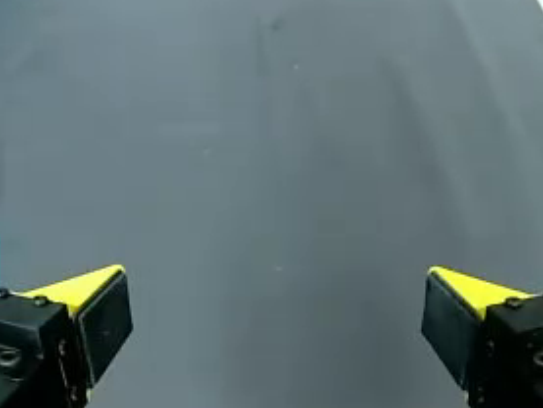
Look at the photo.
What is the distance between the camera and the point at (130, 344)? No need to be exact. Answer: 32cm.
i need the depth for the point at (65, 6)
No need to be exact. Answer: 43cm.
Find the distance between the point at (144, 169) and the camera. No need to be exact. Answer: 36cm.
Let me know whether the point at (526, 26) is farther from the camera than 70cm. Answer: No.
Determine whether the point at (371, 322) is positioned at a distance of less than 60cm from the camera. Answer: Yes.
